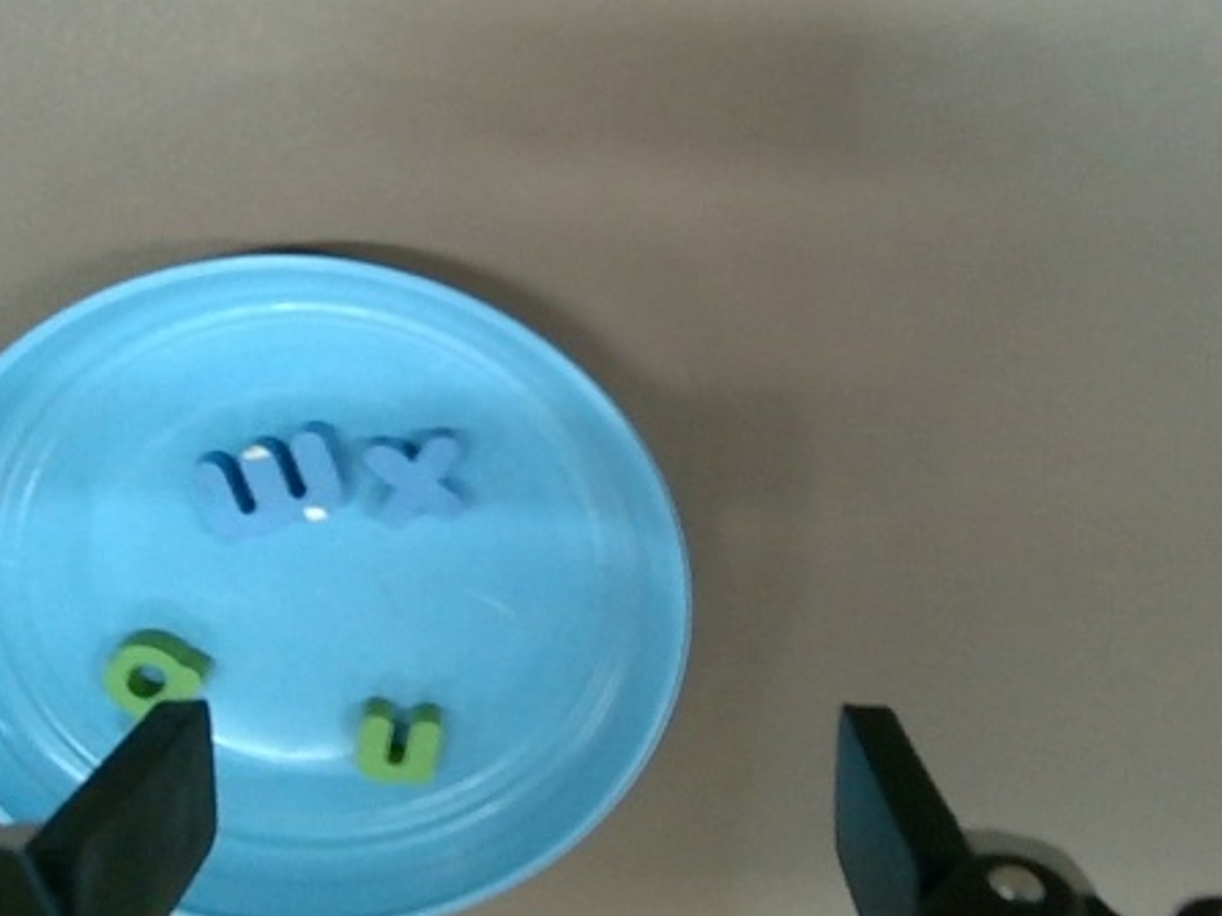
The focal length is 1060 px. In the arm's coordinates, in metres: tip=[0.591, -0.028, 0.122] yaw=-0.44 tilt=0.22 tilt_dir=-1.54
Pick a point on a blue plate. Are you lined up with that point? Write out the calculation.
Blue plate: pixel (304, 490)
Where the gripper would land: (503, 465)
Gap right in the image ≈ -0.052 m
Gap up in the image ≈ -0.004 m
Image right, in the arm's axes = (cos(yaw), sin(yaw)) = (cos(-0.44), sin(-0.44)) = (0.905, -0.426)
Image up, in the arm's axes = (-sin(yaw), cos(yaw)) = (0.426, 0.905)
Move = gap right × image right + gap up × image up = -0.052 × (0.905, -0.426) + (-0.004) × (0.426, 0.905) = (-0.049, 0.019) m
New position = tip + move = (0.591, -0.028) + (-0.049, 0.019) = (0.542, -0.009) m
Distance to move = √((-0.049)² + 0.019²) = 0.053 m
Lined up (within 0.02 m)? 0.053 ≥ 0.02, so no
